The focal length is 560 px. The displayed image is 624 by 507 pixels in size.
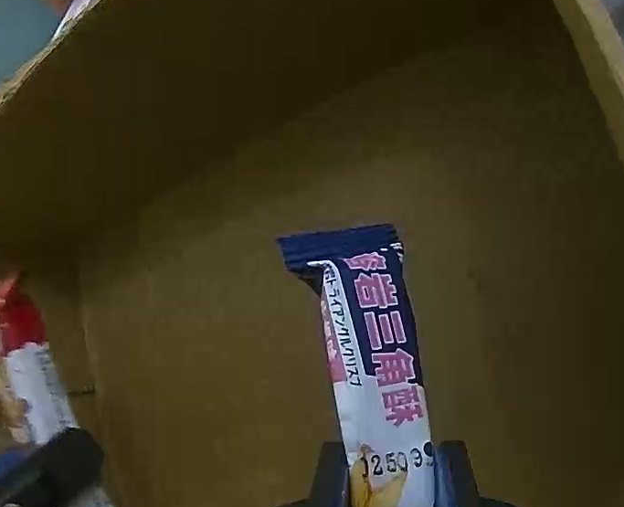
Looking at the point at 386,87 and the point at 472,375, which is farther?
the point at 386,87

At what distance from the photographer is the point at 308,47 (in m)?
0.178

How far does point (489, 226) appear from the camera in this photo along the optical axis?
17.1 centimetres

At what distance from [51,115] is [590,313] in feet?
0.610

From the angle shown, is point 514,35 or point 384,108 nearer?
point 514,35

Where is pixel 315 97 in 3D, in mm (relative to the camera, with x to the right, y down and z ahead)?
(0, -59, 209)

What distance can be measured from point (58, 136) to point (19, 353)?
0.080 meters

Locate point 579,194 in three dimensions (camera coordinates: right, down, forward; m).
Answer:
(0.080, -0.019, 0.156)

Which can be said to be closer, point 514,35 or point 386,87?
point 514,35

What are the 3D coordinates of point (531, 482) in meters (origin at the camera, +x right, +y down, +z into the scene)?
(0.066, 0.069, 0.152)

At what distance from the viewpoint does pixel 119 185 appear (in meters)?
0.242

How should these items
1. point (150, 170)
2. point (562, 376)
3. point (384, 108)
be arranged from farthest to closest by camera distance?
point (150, 170) → point (384, 108) → point (562, 376)

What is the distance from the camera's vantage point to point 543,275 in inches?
6.28

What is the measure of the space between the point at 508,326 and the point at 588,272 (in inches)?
1.18

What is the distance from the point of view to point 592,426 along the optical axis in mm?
144

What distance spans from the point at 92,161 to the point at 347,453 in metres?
0.167

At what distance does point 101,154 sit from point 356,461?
0.165m

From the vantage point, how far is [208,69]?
17.8 cm

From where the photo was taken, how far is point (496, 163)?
172 mm

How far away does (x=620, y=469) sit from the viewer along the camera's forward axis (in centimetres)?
13.6

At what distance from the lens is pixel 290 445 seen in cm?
20.2

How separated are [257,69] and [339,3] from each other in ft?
0.131

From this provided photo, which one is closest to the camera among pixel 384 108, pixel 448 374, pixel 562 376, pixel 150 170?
pixel 562 376
